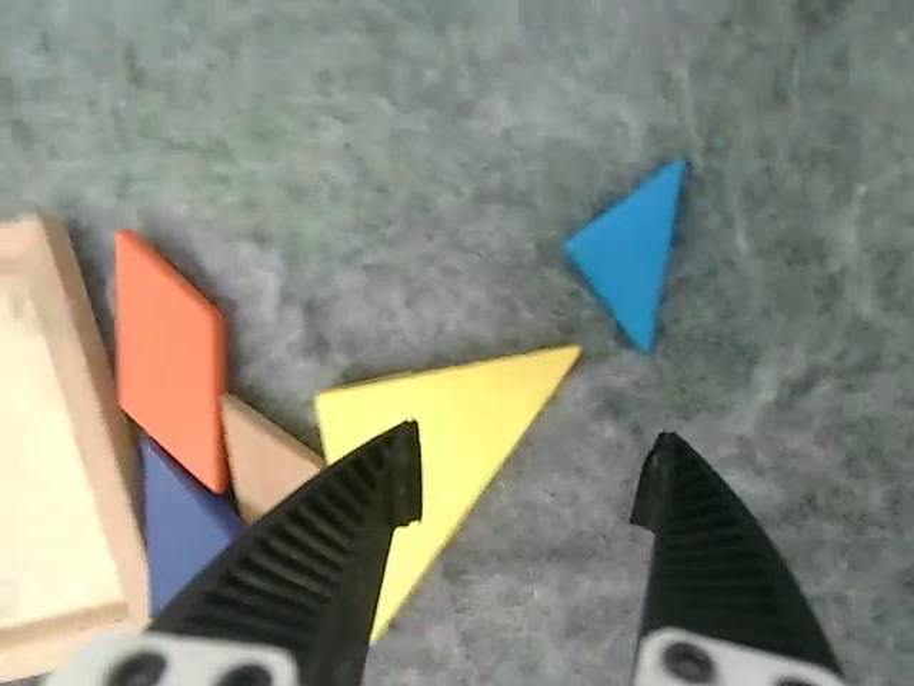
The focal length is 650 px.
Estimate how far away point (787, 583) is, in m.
0.087
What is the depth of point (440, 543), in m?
0.171
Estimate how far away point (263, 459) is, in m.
0.173
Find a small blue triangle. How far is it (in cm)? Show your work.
Position in the image: (631, 255)
Opposite edges: (568, 238), (668, 257)
Size in the image = sqrt((668 - 568)^2 + (257 - 238)^2) = 102 px
Physical size: about 2.4 cm
Distance = focal length * physical size / size in the image = 650 * 2.4 / 102 = 15.3 cm
